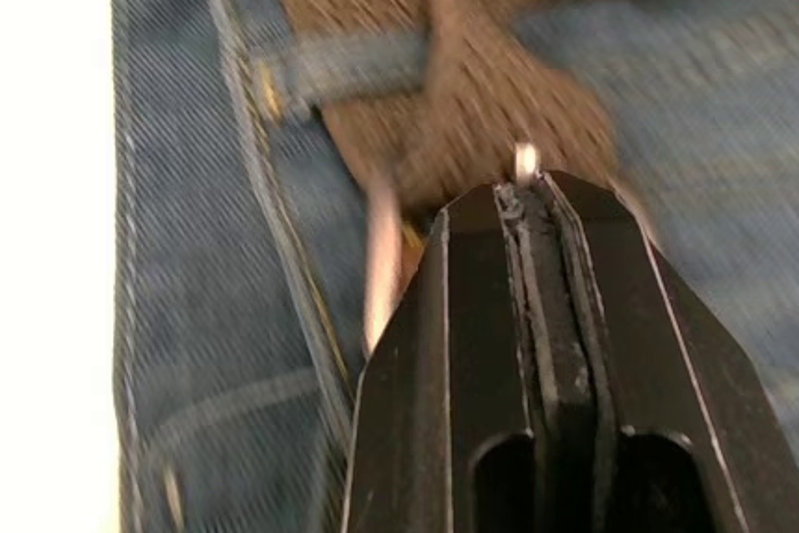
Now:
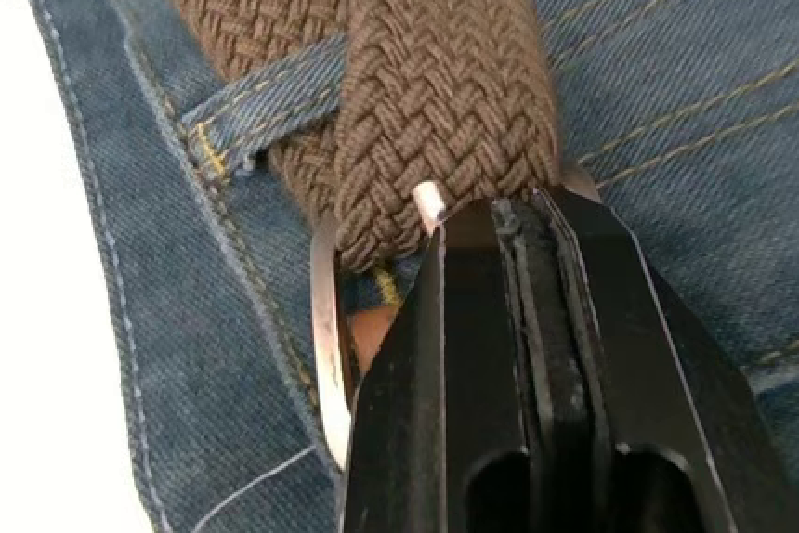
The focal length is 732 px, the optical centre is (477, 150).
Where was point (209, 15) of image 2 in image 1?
moved
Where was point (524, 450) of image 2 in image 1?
on the gripper
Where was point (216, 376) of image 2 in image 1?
moved
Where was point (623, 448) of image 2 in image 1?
on the gripper
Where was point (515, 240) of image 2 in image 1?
on the gripper
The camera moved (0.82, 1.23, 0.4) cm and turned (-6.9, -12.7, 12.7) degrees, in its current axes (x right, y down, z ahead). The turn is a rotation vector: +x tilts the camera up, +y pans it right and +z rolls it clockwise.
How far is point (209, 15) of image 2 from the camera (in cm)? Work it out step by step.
In image 1: it moved, so can't triangulate
Depth ≈ 12.1 cm
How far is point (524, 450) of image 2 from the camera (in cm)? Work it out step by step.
In image 1: it moves with the camera, so can't triangulate
Depth ≈ 5.5 cm
